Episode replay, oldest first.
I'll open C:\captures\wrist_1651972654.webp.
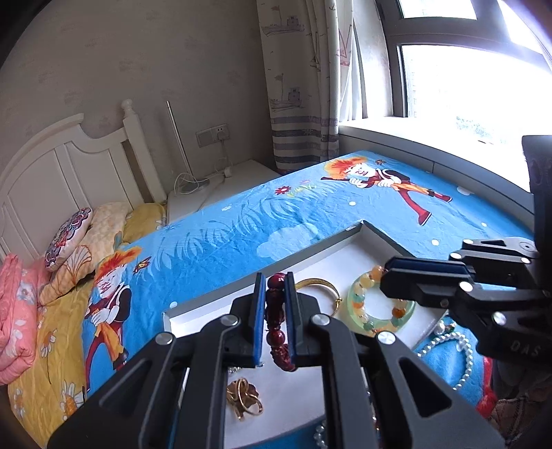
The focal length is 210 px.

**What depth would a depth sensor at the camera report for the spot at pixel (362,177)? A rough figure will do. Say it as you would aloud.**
Forty-six centimetres.

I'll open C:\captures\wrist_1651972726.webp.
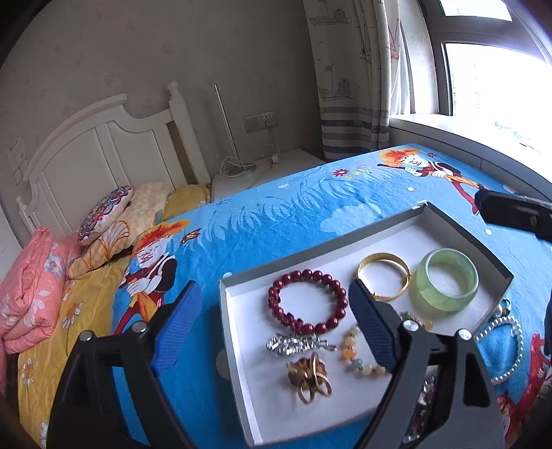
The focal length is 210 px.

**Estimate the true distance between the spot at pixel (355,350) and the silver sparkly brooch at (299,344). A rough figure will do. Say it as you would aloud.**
Five centimetres.

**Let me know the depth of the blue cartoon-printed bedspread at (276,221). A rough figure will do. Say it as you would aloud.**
Thirty-four centimetres.

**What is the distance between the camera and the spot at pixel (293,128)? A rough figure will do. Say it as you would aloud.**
One hundred ten centimetres.

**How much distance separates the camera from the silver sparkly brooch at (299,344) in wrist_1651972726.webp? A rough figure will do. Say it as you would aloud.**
Sixteen centimetres.

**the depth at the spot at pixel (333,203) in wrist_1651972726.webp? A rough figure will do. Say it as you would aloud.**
Thirty-five centimetres.

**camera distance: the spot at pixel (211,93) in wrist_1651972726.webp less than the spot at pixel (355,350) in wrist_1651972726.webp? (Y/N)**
N.

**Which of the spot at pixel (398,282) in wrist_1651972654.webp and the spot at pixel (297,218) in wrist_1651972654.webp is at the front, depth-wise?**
The spot at pixel (398,282) in wrist_1651972654.webp.

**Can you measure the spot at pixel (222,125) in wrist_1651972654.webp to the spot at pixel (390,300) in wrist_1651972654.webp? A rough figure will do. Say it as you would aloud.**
One hundred eleven centimetres.

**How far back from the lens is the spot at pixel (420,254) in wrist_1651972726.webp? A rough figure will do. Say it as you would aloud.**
Twenty-one centimetres.

